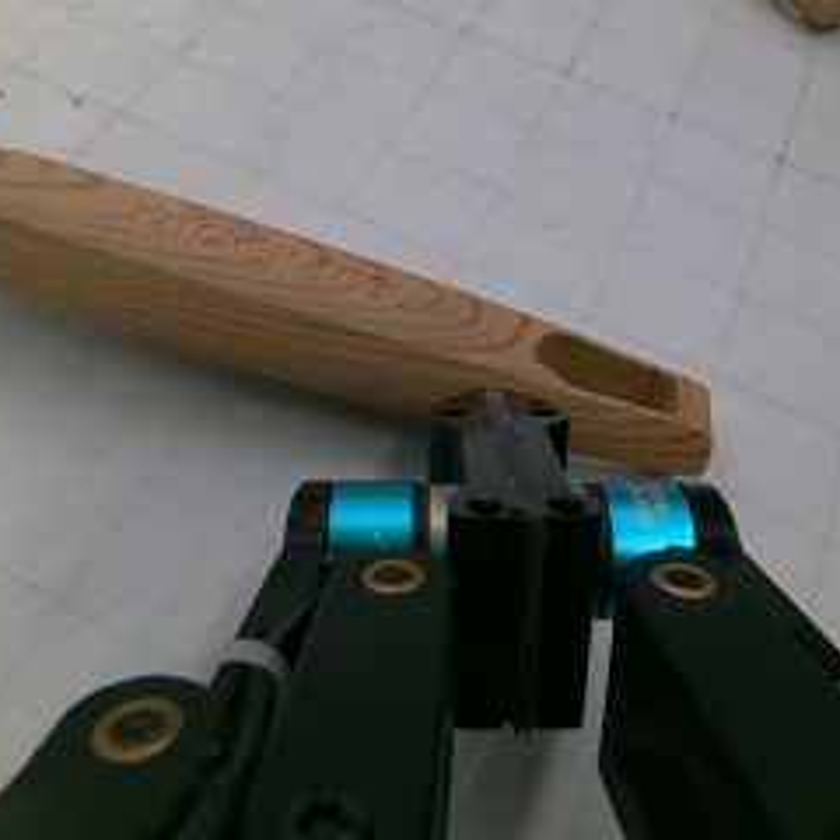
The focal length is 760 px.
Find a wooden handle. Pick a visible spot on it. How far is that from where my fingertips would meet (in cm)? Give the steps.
Where the fingertips would meet: pixel (481, 469), depth ≈ 11.4 cm
Wooden handle: pixel (176, 271), depth ≈ 10.3 cm
Ahead = object depth - fingertip depth = 10.3 - 11.4 = -1.1 cm
Right of the fingertips ≈ -4.2 cm
Down from the fingertips ≈ -2.8 cm
Total distance = √(ahead² + right² + down²) = √((-1.1)² + (-4.2)² + (-2.8)²) = 5.2 cm
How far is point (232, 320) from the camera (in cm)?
10.5
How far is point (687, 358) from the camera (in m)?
0.131
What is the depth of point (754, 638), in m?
0.060
